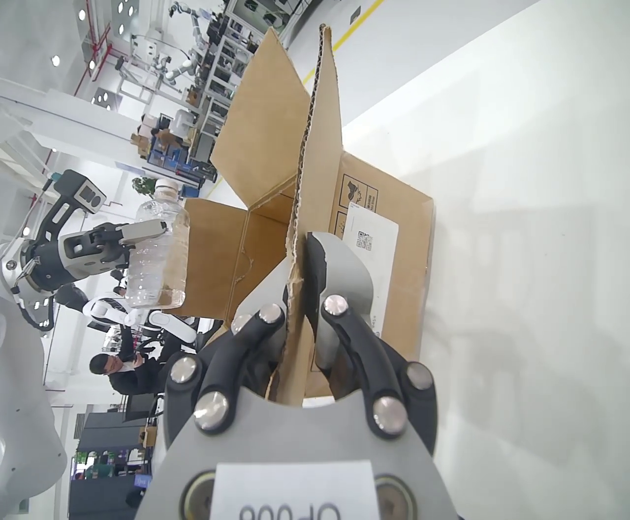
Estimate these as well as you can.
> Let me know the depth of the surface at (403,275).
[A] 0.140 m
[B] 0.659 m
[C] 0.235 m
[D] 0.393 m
[C]
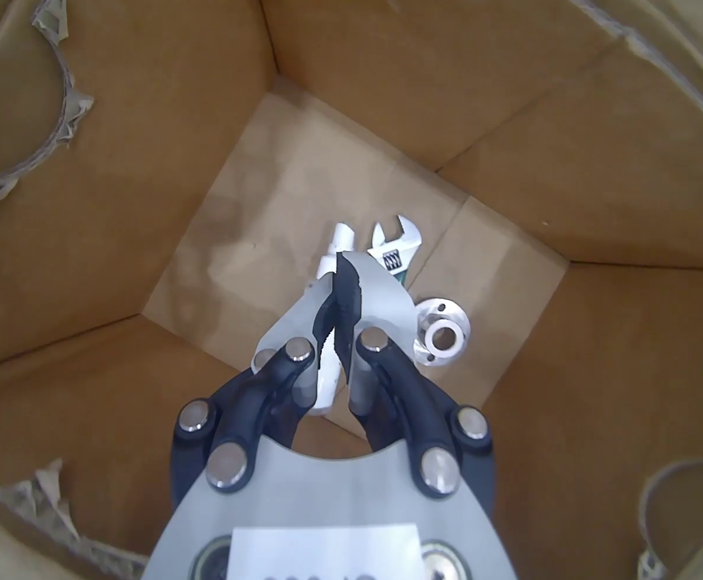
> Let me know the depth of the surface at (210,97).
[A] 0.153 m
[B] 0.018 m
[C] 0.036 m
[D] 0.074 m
[A]
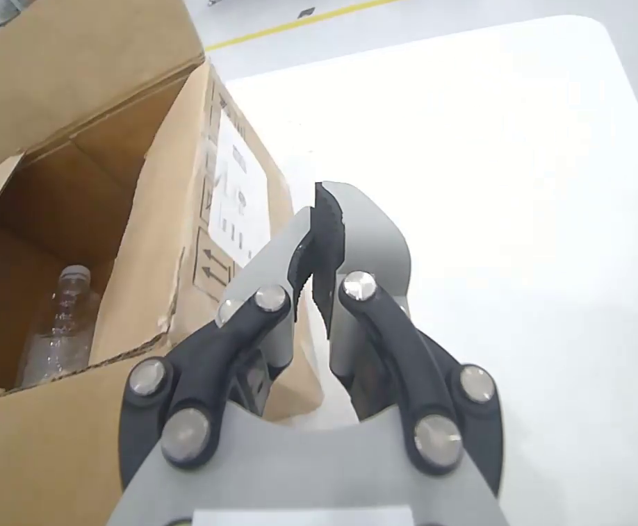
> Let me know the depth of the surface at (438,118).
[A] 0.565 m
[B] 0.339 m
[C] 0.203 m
[B]
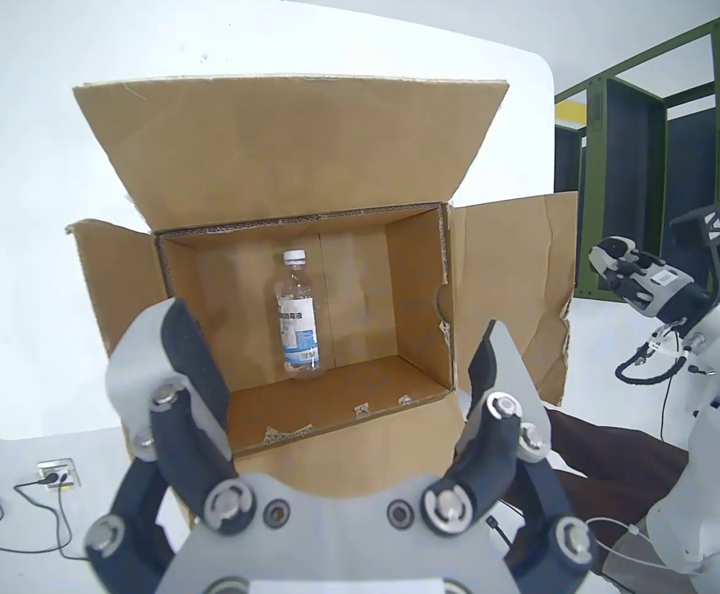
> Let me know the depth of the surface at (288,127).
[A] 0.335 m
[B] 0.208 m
[B]
